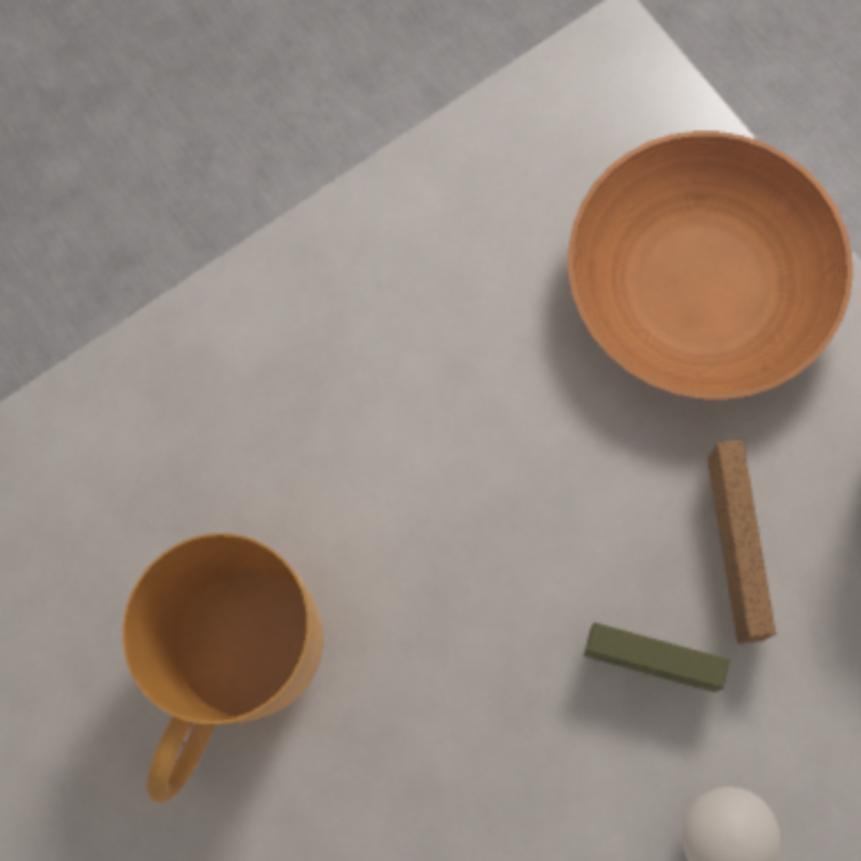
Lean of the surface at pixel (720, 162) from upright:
38 degrees
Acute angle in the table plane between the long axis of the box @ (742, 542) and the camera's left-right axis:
84 degrees
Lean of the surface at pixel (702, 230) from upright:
89 degrees
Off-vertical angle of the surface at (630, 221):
53 degrees
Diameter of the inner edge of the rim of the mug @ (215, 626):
8.2 cm
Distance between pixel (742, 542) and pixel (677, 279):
15.5 cm
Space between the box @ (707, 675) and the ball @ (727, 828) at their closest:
4.5 cm
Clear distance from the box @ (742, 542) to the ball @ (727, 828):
6.9 cm
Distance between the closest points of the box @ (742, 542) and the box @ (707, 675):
1.3 cm
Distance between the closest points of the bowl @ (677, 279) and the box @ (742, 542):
2.2 cm
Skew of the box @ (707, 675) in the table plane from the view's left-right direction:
16 degrees
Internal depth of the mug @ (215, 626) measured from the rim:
8.6 cm
